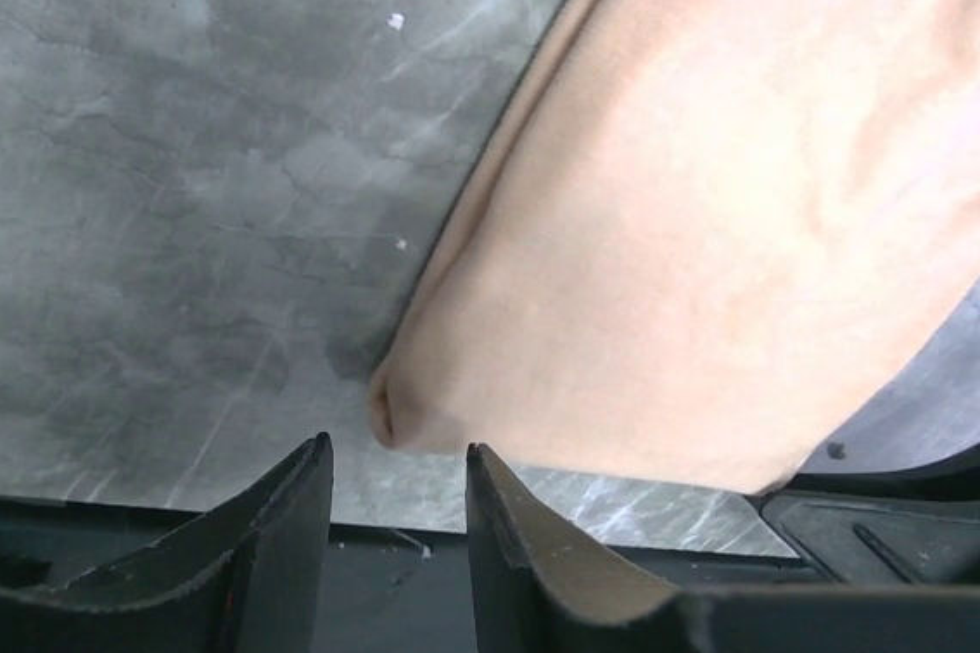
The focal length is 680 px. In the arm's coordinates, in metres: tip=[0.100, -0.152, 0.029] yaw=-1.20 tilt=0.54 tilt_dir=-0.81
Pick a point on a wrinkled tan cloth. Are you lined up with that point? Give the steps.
Wrinkled tan cloth: pixel (712, 230)
Where the gripper would land: (354, 392)
Gap right in the picture ~ 0.103 m
Gap up in the picture ~ 0.023 m
Picture right, in the arm's axes = (cos(yaw), sin(yaw)) = (cos(-1.20), sin(-1.20)) = (0.362, -0.932)
Picture up, in the arm's axes = (-sin(yaw), cos(yaw)) = (0.932, 0.362)
Move = gap right * picture right + gap up * picture up = 0.103 * (0.362, -0.932) + 0.023 * (0.932, 0.362) = (0.059, -0.088) m
Goal = tip + move = (0.100, -0.152) + (0.059, -0.088) = (0.159, -0.240) m
Distance to move = sqrt(0.059**2 + (-0.088)**2) = 0.106 m
Lined up (within 0.02 m)? 0.106 >= 0.02, so no
